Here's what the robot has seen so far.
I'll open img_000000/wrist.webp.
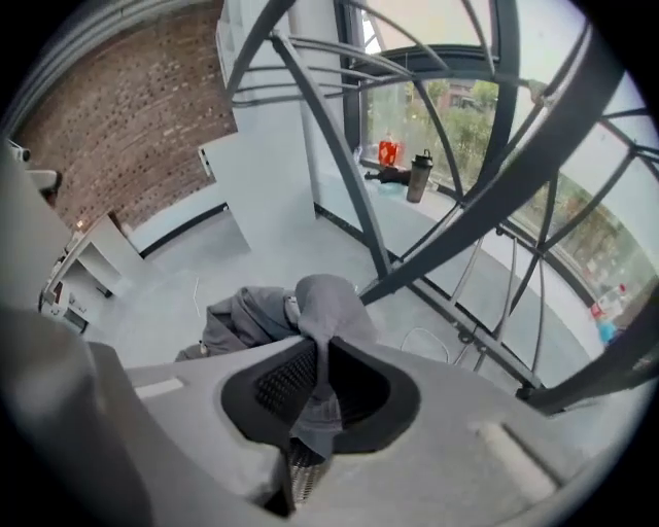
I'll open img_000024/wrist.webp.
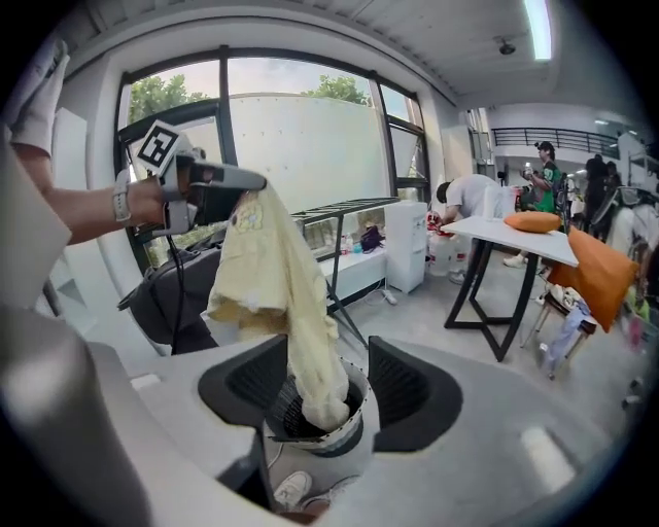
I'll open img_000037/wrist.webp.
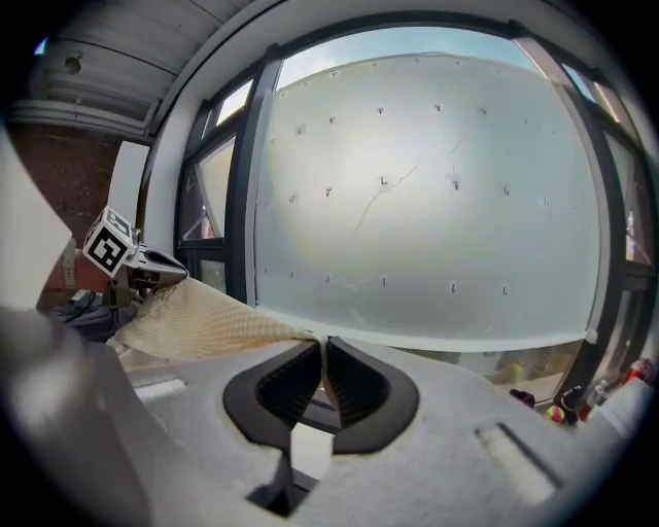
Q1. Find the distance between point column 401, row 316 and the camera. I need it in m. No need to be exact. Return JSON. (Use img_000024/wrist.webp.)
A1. {"result_m": 1.12}

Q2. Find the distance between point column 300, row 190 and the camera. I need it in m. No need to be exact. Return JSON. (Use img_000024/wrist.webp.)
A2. {"result_m": 1.28}

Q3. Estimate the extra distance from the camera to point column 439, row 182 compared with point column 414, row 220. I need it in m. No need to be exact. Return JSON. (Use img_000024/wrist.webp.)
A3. {"result_m": 0.73}

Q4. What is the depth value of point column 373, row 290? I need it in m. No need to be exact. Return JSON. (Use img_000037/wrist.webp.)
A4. {"result_m": 0.50}

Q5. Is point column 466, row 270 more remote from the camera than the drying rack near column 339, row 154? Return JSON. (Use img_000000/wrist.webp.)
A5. {"result": true}

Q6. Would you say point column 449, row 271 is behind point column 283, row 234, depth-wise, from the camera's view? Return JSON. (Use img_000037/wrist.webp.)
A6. {"result": false}

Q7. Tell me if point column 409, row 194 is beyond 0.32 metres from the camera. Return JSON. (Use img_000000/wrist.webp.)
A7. {"result": true}

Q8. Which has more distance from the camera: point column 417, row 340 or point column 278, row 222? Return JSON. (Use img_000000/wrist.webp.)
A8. {"result": "point column 278, row 222"}

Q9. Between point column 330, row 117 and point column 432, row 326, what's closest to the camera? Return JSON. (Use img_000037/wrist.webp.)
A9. {"result": "point column 432, row 326"}

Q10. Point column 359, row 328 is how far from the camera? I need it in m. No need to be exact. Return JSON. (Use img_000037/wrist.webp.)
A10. {"result_m": 0.53}

